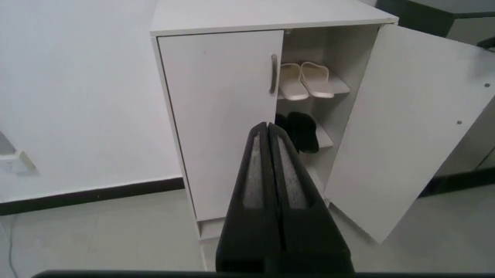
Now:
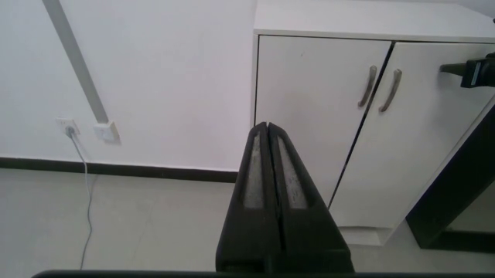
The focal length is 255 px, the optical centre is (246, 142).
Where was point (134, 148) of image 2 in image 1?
[57, 175]
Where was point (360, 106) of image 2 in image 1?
[271, 93]
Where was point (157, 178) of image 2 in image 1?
[92, 202]
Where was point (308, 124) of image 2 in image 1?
[229, 118]
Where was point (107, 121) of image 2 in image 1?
[14, 151]
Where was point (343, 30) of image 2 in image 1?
[238, 24]
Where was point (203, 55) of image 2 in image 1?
[114, 64]
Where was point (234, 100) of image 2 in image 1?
[158, 105]
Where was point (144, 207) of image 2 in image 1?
[81, 236]
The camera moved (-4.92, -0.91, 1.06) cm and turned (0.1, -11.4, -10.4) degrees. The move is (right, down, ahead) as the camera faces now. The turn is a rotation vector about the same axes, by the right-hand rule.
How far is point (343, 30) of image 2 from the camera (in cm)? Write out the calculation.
Match in image 1: (238, 24)
Lens distortion: small
Without the rotation = (238, 24) rotated by (-0.1, 11.4, 10.4) degrees = (311, 27)
Parallax in x = 311 - 343 = -32 px
Pixels from centre = 311 - 246 = 65 px
Depth = (focal length · move right - pixels from centre · move ahead) / parallax = (255 · (-4.92) - 65 · 1.06) / (-32) = (-1254.6 - 68.9) / (-32) = -1323.5 / (-32) = 41.4 cm
